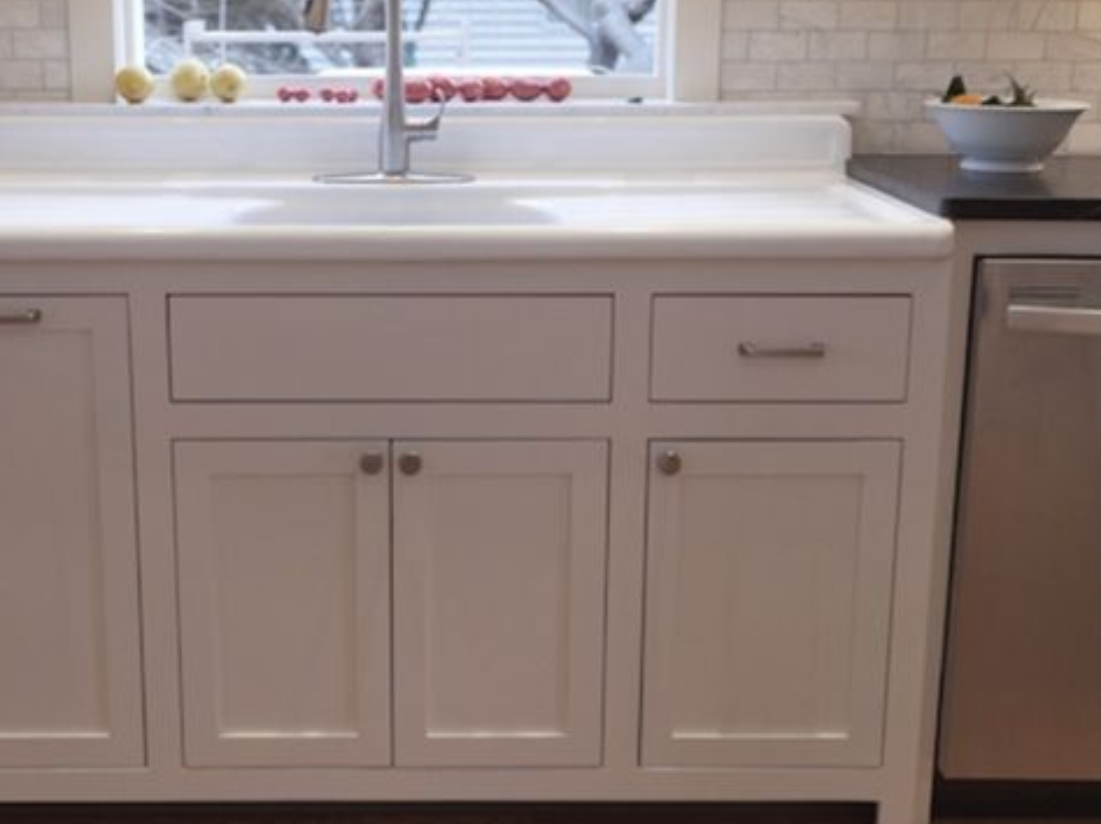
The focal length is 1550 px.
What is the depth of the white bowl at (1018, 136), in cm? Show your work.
Opposite edges: (926, 107), (1090, 107)
True size ≈ 24.7 cm
Size in the image = 1090 - 926 = 164 px
Depth = focal length · true size / size in the image = 1550 · 24.7 / 164 = 233.4 cm
